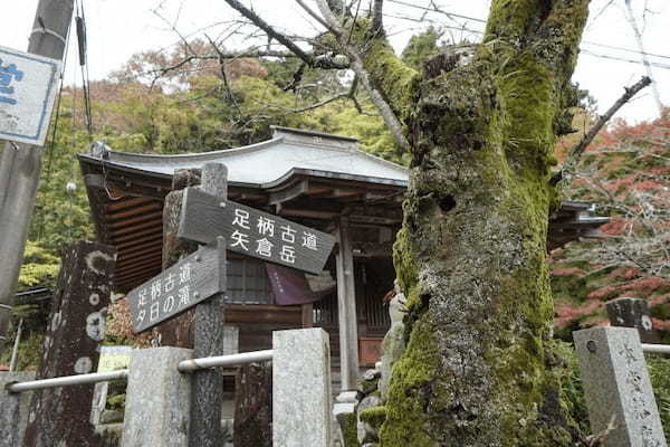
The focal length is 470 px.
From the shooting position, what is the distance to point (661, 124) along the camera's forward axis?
30.4ft

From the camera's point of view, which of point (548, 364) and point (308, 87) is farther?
point (308, 87)

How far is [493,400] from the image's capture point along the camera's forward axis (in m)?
1.92

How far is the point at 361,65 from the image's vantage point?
3.71m

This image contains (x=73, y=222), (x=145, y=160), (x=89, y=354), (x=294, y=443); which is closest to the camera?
(x=294, y=443)

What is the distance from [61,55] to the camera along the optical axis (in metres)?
3.59

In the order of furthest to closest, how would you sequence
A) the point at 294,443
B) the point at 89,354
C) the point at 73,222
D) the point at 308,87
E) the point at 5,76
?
the point at 73,222 → the point at 308,87 → the point at 89,354 → the point at 5,76 → the point at 294,443

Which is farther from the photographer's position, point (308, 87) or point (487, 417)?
point (308, 87)

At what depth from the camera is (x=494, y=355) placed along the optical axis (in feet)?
6.57

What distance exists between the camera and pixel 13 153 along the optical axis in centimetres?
335

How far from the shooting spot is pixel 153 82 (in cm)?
473

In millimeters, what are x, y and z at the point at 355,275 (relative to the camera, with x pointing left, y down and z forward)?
(-435, 1093, 9938)

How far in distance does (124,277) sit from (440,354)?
1153 cm

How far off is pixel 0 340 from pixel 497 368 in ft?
10.6

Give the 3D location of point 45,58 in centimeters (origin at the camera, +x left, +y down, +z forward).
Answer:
(204, -116, 333)

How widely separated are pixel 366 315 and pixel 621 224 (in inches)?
241

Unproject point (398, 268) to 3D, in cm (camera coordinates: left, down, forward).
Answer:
(-34, 25, 257)

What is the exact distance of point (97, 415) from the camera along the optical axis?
6.94 m

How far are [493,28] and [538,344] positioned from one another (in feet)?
6.49

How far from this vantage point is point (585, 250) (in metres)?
9.70

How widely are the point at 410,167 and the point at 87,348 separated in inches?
125

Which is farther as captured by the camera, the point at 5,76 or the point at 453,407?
the point at 5,76

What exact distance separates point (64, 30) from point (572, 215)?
8083 millimetres
